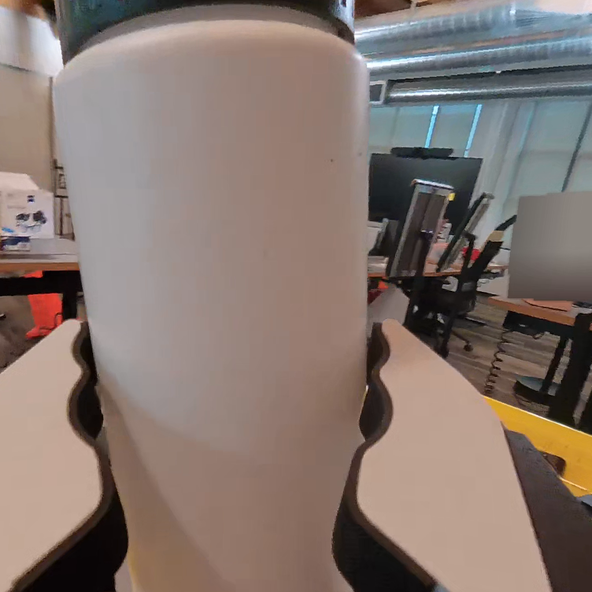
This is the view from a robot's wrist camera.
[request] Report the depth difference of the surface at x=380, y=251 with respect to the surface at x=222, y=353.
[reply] About 5095 mm.
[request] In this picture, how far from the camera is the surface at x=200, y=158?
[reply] About 88 mm.
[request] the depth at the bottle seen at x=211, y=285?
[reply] About 92 mm.
